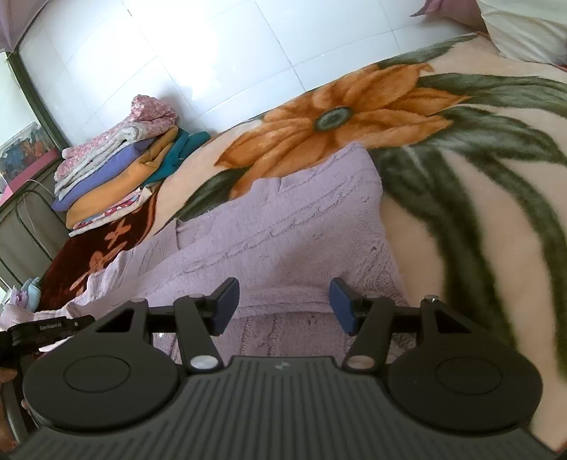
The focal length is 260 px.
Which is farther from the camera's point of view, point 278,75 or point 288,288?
point 278,75

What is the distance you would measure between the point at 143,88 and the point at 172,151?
29.0cm

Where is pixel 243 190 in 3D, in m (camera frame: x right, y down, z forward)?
(-0.068, -0.055, 0.438)

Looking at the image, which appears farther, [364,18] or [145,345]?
[364,18]

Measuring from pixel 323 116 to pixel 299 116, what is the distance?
62 mm

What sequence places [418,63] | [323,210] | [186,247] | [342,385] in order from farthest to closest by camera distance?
[418,63] > [186,247] > [323,210] > [342,385]

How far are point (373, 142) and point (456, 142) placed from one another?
0.12 meters

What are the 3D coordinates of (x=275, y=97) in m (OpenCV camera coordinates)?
(-0.026, -0.378, 0.737)

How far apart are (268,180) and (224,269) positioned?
0.15 meters

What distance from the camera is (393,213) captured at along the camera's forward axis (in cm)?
19.6

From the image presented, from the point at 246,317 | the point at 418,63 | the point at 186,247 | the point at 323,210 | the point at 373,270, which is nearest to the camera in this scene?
the point at 373,270

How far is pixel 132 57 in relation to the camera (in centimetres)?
61.4

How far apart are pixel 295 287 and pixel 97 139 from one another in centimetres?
75.8

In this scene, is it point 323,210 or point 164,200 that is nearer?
point 323,210

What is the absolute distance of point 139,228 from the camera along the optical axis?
548mm

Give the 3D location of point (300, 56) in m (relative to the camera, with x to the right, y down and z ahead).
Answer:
(0.049, -0.480, 0.653)

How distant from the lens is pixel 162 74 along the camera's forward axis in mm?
665

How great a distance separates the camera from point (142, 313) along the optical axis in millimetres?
76

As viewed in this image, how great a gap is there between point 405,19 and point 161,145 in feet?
2.66

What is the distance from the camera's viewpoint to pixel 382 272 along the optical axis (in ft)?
0.50

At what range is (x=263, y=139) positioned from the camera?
531 millimetres

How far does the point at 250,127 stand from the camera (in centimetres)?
59.6

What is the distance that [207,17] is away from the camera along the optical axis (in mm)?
562
